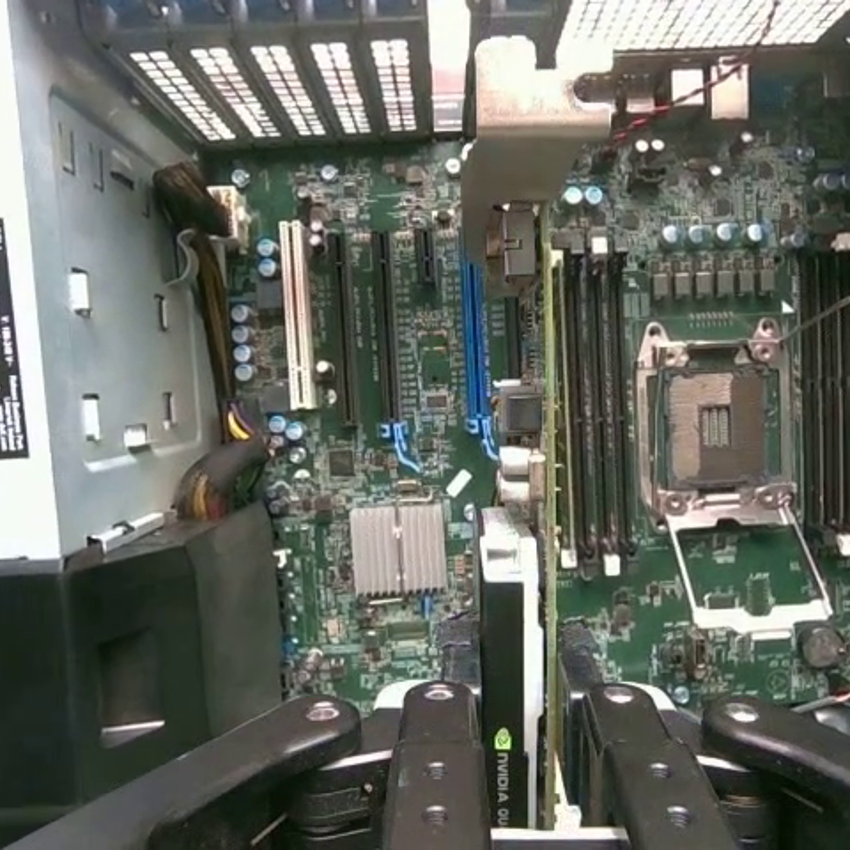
1. Find the distance between the green motherboard at (x=392, y=441) and the camera.
A. 333 mm
B. 1958 mm
C. 1085 mm
D. 601 mm
A.
2. Hey, how wide's the finned metal heatsink at (x=395, y=539)?
A. 86 mm
B. 43 mm
B.
3. How far are the green motherboard at (x=392, y=441) and the finned metal heatsink at (x=395, y=539) from each other?
A. 92 mm
B. 183 mm
C. 46 mm
C.
